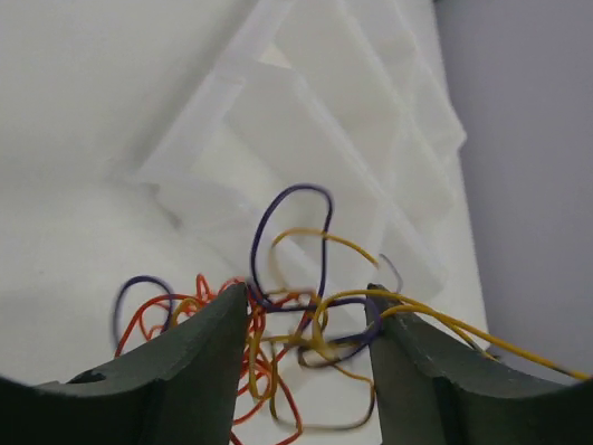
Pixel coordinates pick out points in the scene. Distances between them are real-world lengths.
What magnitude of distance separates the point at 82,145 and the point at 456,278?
596 mm

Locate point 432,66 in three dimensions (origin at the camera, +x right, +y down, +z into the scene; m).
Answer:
(0.242, -0.275, 0.779)

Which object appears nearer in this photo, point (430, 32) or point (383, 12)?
point (383, 12)

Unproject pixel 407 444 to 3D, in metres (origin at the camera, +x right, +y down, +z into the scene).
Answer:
(0.022, 0.045, 0.086)

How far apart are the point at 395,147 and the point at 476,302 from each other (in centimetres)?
44.5

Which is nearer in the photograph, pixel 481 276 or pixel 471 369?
pixel 471 369

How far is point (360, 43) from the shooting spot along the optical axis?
0.42m

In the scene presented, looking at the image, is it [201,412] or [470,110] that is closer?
[201,412]

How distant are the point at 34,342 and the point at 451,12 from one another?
0.90 m

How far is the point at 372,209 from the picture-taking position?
39.0 cm

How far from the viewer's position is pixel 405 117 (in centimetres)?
46.9

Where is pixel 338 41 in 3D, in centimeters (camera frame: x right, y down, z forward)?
(4.0, -17.0, 41.9)

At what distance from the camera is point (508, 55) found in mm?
796

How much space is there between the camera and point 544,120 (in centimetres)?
76.2

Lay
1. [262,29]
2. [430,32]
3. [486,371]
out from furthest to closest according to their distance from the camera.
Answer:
[430,32] > [262,29] > [486,371]

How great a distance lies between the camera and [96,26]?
0.30 metres

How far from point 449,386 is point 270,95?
300 mm

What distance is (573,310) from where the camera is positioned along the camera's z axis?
0.74 meters

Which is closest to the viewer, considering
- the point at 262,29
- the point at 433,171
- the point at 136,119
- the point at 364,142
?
the point at 136,119

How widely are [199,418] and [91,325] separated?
20.6 cm

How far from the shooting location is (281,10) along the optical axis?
393 mm

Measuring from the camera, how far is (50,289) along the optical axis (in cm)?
25.0

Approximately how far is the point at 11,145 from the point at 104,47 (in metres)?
0.10
